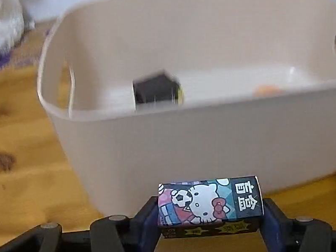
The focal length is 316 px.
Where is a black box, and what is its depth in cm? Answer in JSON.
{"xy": [155, 91], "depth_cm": 32.1}
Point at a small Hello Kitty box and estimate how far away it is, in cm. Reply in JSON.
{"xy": [209, 206], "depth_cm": 14.0}
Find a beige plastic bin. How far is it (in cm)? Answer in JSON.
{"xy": [195, 145], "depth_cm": 18.8}
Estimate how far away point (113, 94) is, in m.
0.36
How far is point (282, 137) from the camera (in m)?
0.21
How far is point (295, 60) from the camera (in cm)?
40.6
